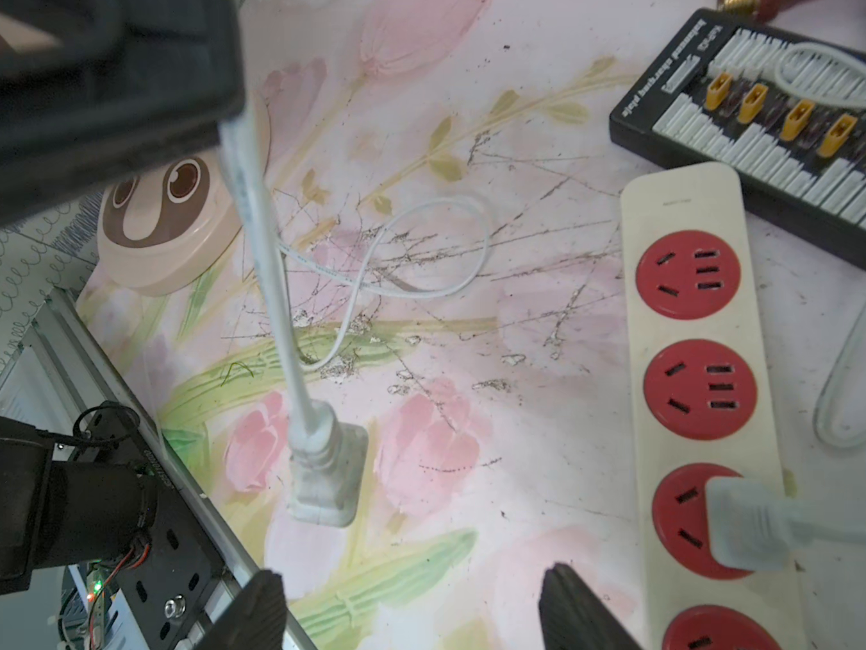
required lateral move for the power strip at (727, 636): Right.
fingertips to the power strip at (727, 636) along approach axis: 3 cm.
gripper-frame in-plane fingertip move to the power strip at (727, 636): Right by 11 cm, down by 6 cm.
